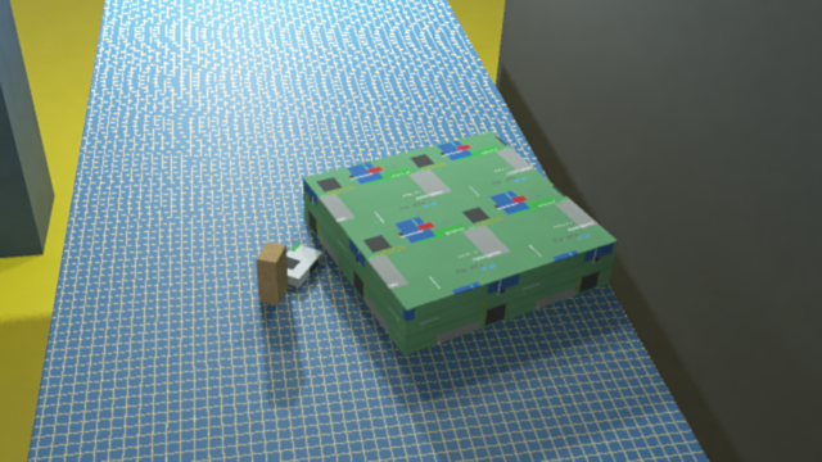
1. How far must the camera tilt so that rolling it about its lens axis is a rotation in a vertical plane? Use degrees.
Around 37 deg.
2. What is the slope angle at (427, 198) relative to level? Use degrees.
Around 0 deg.
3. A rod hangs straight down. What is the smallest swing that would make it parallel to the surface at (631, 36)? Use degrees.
Around 0 deg.
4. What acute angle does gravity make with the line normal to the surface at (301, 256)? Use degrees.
Around 0 deg.
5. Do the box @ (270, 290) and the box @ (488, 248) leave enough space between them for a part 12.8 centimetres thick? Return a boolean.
False
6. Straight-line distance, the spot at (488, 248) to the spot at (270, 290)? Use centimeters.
Around 22.5 centimetres.
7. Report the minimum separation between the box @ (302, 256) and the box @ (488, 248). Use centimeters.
Around 1.0 centimetres.
